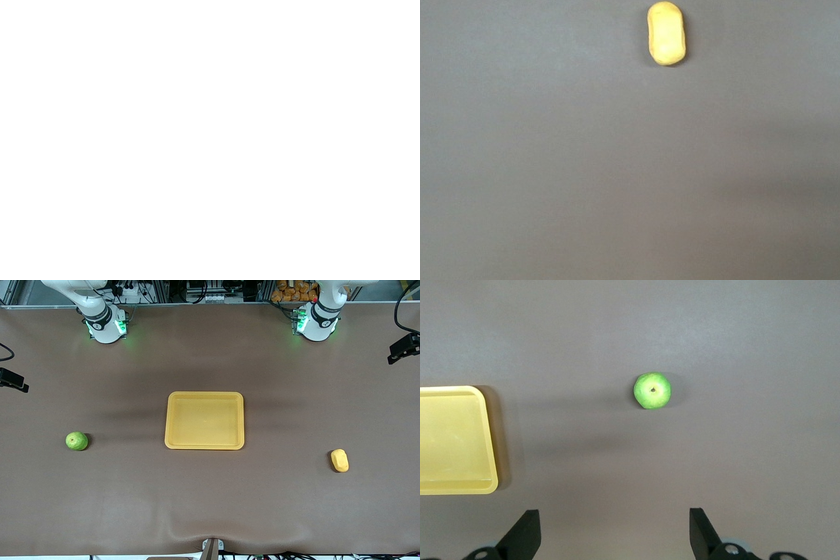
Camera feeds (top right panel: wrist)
### I'm about to grab the potato at (665,34). How wide is it in inches? Digits only.
2.2

### Give me a length estimate for the potato at (665,34). (Unit: inches) Digits only.
3.6

